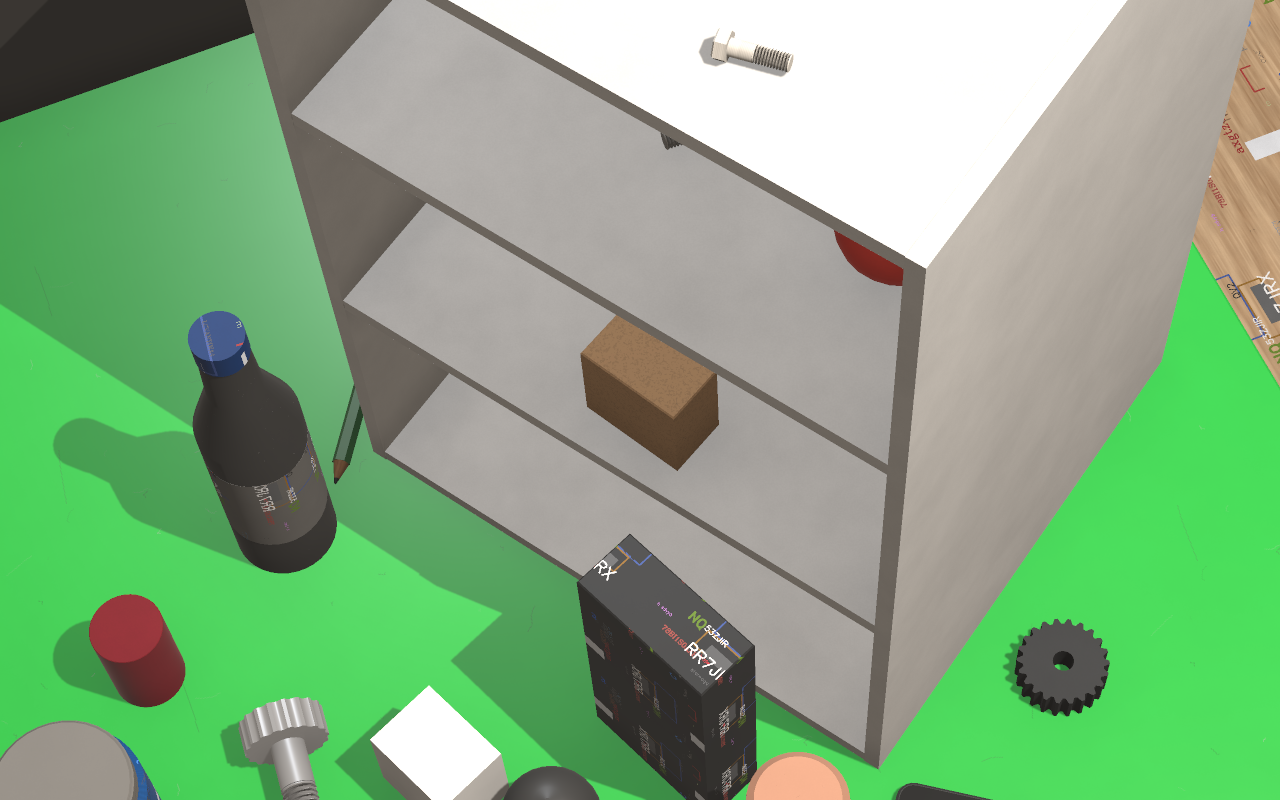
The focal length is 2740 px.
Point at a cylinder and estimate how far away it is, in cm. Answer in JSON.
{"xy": [137, 650], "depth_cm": 151.6}
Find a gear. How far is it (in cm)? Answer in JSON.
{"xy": [1058, 682], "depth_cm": 153.4}
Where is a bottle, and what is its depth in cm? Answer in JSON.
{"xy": [258, 451], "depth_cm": 148.0}
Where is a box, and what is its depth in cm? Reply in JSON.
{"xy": [670, 674], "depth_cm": 137.6}
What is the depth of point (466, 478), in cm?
162.1
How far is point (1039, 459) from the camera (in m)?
1.468
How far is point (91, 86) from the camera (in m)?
1.773
